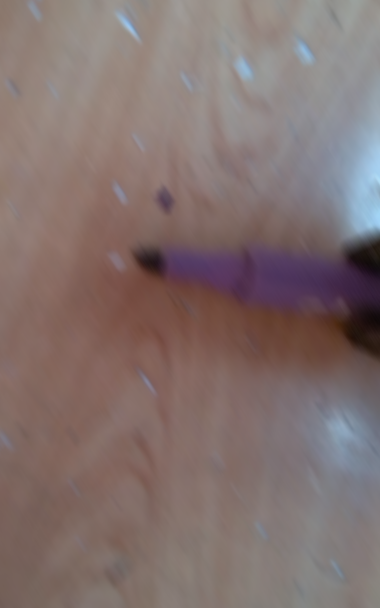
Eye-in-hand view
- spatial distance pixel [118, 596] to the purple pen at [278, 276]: 9.3 cm.
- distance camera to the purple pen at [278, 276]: 8.7 cm.
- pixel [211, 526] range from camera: 9.3 cm.
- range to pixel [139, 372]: 9.1 cm.
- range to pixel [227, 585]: 9.4 cm.
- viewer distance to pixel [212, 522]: 9.3 cm.
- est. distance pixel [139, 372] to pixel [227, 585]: 6.3 cm.
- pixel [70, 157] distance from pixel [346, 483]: 11.6 cm.
